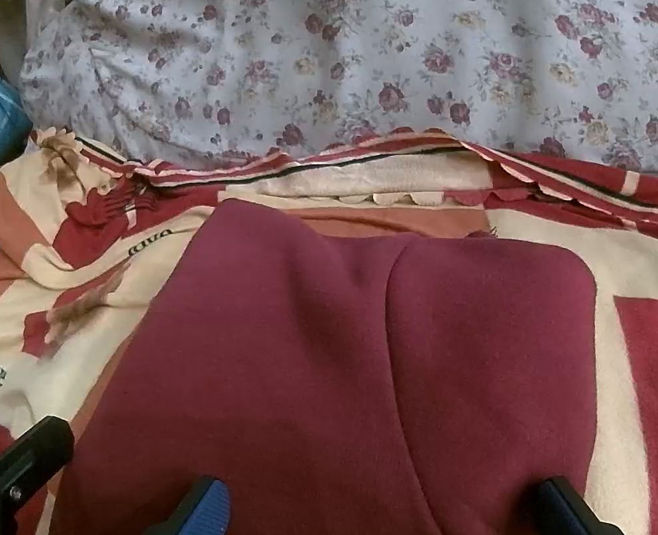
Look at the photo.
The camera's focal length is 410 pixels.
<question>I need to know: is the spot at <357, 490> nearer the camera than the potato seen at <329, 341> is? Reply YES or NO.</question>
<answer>I can't see the potato here.</answer>
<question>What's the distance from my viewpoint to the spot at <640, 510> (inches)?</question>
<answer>Maybe 4 inches.</answer>
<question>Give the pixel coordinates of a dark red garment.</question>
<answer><320, 404></answer>
